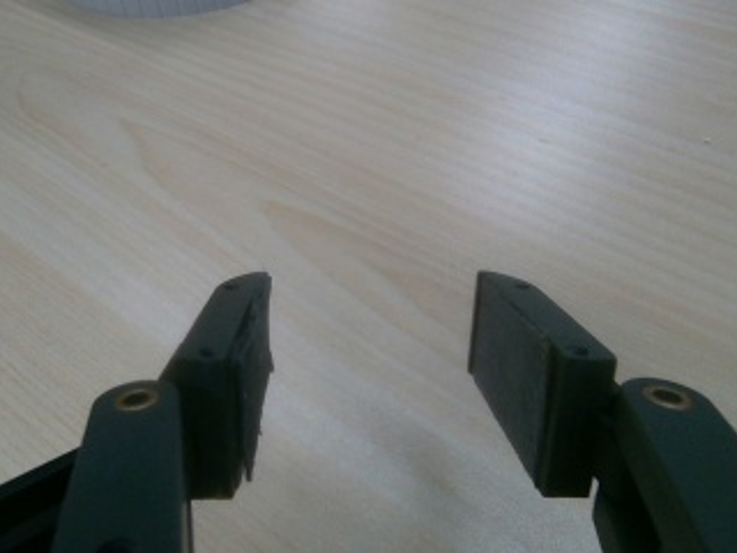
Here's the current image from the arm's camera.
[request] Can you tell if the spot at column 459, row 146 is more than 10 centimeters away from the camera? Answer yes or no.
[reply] Yes.
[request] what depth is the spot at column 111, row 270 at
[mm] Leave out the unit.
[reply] 165
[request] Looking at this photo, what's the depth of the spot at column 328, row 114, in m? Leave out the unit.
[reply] 0.217
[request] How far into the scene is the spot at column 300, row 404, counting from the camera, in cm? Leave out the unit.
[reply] 14.0
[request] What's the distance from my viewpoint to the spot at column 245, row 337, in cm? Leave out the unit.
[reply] 7.8
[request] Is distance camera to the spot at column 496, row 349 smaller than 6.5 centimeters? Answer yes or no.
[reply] No.
